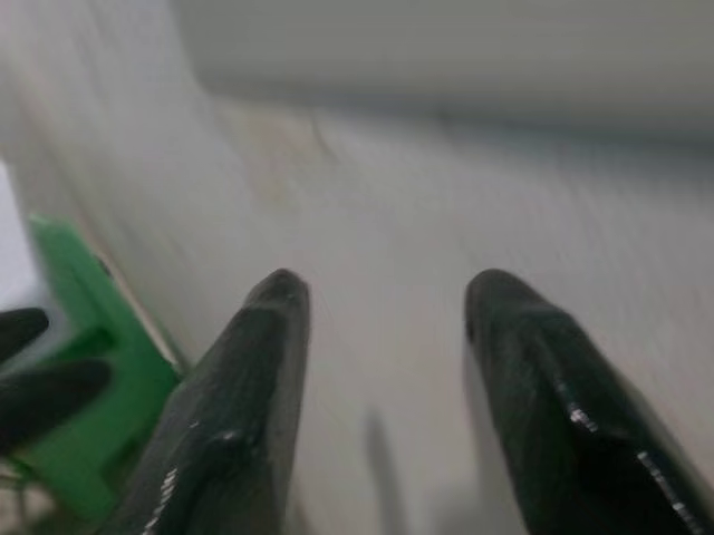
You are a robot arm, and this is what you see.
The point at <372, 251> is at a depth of 14 cm.
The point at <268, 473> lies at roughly 6 cm from the camera.
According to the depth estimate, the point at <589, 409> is 6 cm from the camera.
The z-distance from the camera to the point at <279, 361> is 7 cm.
